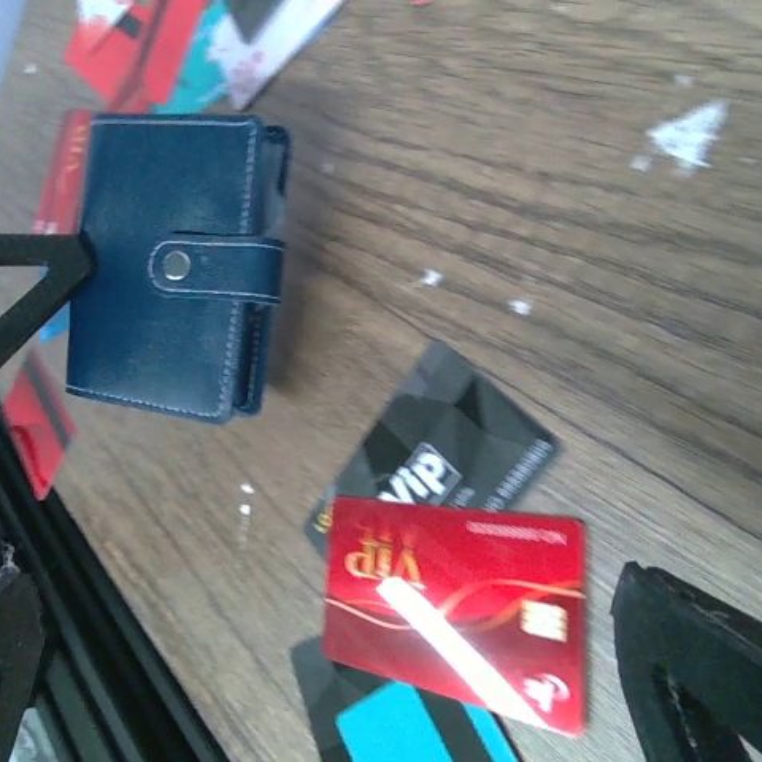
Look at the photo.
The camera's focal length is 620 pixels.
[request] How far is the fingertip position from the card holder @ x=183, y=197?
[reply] 16.0 cm
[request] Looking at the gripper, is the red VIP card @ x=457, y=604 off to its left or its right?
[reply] Right
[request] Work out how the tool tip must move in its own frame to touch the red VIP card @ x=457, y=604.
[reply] Right by 3.9 cm, then down by 6.4 cm, then forward by 6.5 cm
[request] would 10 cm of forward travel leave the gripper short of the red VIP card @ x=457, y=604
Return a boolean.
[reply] False
